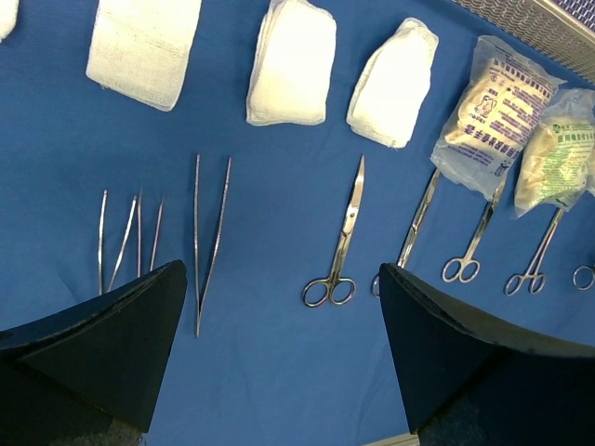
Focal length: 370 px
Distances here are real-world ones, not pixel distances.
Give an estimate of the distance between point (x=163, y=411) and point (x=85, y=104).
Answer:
In the real scene, point (x=163, y=411) and point (x=85, y=104) are separated by 23.9 centimetres, point to point.
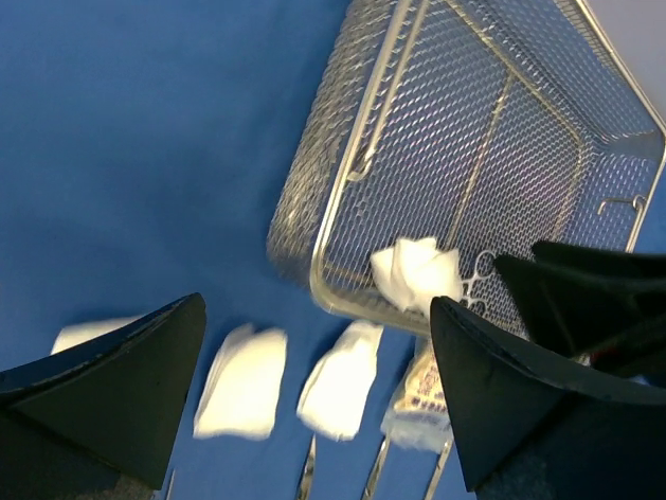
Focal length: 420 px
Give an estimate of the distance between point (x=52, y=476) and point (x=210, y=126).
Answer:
In the real scene, point (x=52, y=476) and point (x=210, y=126) are separated by 18.9 centimetres, point to point.
